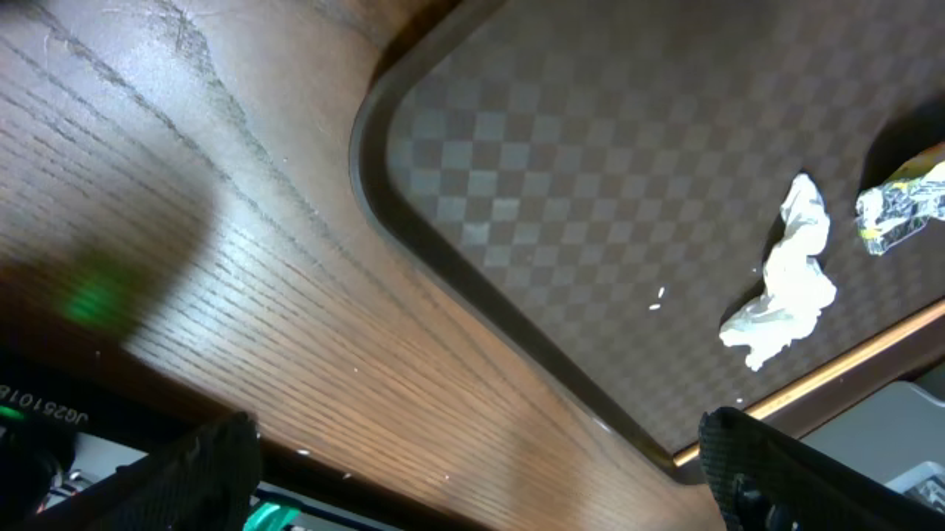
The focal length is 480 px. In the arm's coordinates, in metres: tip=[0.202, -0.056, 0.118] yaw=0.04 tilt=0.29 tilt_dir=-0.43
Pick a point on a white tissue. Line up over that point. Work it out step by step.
White tissue: pixel (775, 319)
Where the gripper would land: (394, 181)
Offset right in the image ≈ 0.219 m
Offset up in the image ≈ -0.103 m
Image right, in the arm's axes = (cos(yaw), sin(yaw)) = (cos(0.04), sin(0.04)) = (0.999, 0.040)
Image up, in the arm's axes = (-sin(yaw), cos(yaw)) = (-0.040, 0.999)
Move = offset right × image right + offset up × image up = 0.219 × (0.999, 0.040) + (-0.103) × (-0.040, 0.999) = (0.223, -0.094) m
Goal = tip + move = (0.202, -0.056) + (0.223, -0.094) = (0.425, -0.150) m
Length of the move = √(0.223² + (-0.094)²) = 0.242 m
Lined up to begin with (within 0.02 m)? 0.242 ≥ 0.02, so no
